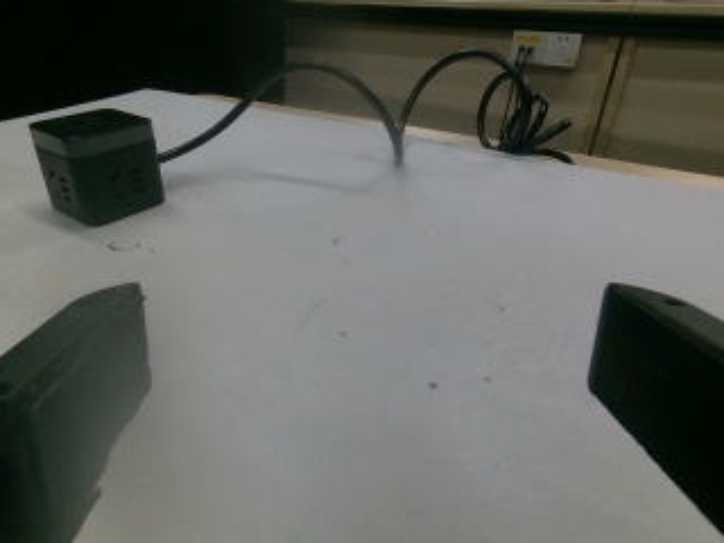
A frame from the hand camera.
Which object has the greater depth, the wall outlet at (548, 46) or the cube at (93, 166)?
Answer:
The wall outlet.
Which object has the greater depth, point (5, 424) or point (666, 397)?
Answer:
Point (666, 397).
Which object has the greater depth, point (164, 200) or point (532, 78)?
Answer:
Point (532, 78).
